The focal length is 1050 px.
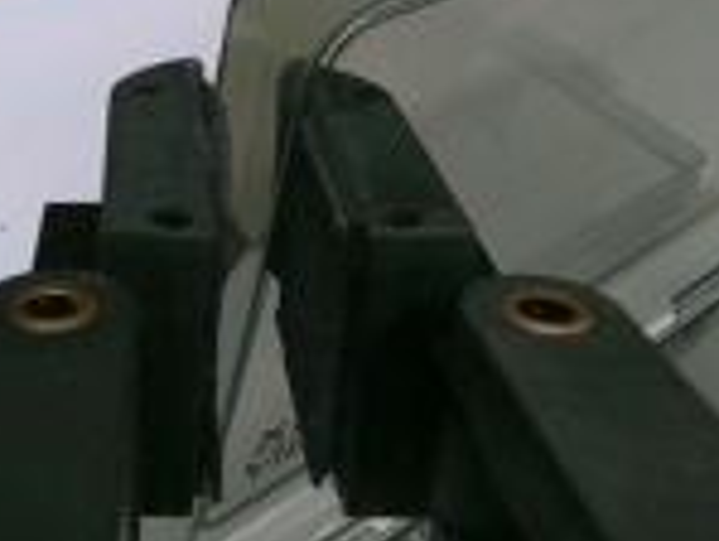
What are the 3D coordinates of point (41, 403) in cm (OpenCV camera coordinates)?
(-2.0, 0.8, 6.4)

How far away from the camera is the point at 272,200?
9.8 cm

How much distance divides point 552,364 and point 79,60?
262 mm

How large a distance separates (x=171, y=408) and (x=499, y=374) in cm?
2.6

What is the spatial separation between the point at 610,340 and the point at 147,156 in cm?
4.1

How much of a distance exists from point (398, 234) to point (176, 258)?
1.7 centimetres

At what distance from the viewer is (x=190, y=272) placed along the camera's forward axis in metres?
0.082

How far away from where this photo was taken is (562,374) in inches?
2.75

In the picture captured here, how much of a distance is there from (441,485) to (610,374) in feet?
0.059

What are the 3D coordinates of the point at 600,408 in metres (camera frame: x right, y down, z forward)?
(0.014, 0.008, 0.067)

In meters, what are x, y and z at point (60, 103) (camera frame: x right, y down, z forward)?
(-0.087, -0.048, 0.293)

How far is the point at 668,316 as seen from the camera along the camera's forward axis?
0.258 meters

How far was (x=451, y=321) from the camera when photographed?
0.259 ft

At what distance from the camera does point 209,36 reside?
1.077 feet

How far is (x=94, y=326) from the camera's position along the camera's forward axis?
0.234 feet

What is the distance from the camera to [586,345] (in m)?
0.074

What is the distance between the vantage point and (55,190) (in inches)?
10.78

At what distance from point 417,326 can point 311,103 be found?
0.025 meters
